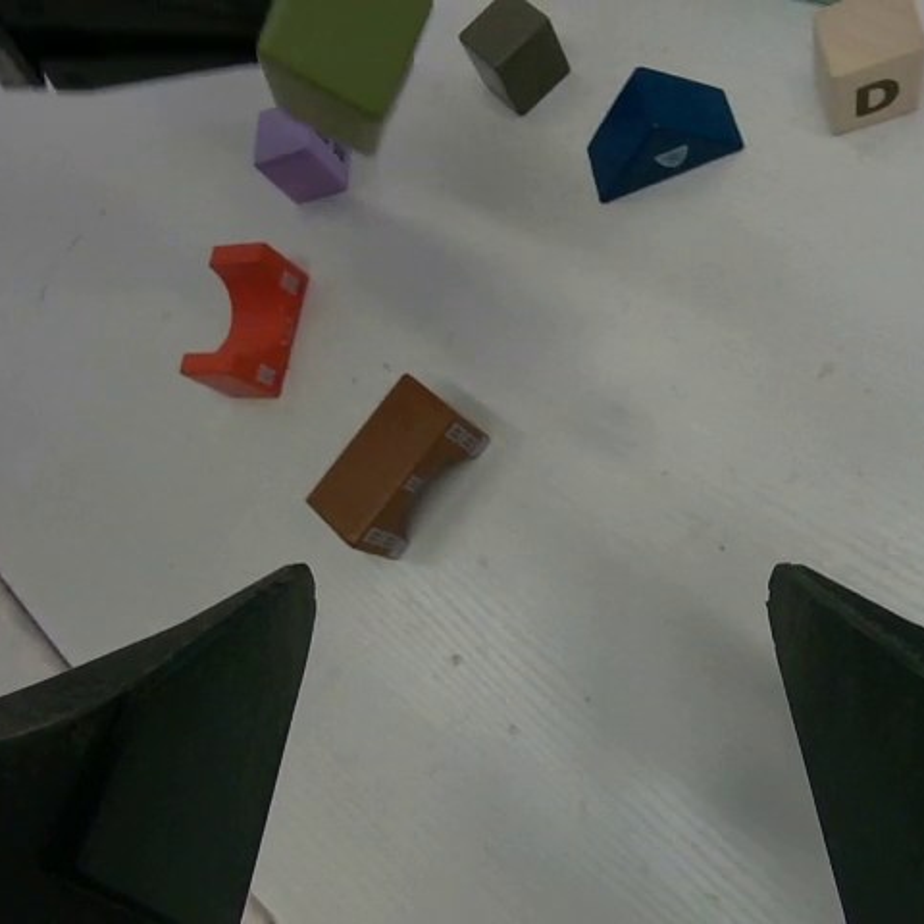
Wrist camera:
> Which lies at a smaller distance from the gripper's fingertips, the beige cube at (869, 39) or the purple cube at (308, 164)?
beige cube
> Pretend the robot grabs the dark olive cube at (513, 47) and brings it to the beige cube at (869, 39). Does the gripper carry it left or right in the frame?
right
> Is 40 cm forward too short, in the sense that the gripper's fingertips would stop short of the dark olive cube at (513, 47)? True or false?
False.
